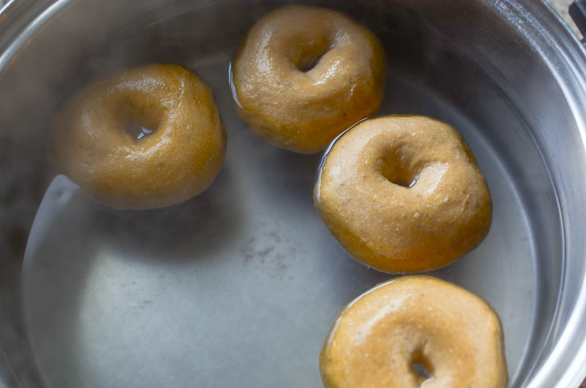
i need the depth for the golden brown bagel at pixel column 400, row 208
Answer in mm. ~390 mm
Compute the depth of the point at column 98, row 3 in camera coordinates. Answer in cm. ~41.7 cm
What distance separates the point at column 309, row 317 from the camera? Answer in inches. ~17.0 in
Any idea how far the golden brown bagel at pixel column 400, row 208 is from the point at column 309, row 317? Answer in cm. ~8.9 cm
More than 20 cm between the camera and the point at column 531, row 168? yes
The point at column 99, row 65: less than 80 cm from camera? yes
